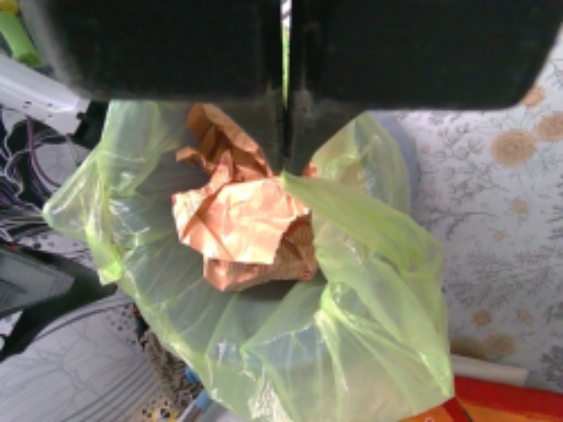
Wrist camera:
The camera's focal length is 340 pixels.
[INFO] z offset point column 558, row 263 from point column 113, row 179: 5 in.
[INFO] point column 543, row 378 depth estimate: 16 in.
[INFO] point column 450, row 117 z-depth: 16 in.
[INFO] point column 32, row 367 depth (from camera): 26 in.
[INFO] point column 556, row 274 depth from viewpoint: 15 in.
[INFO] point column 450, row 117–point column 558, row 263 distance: 8 in.
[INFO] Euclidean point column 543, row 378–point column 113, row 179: 20 in.
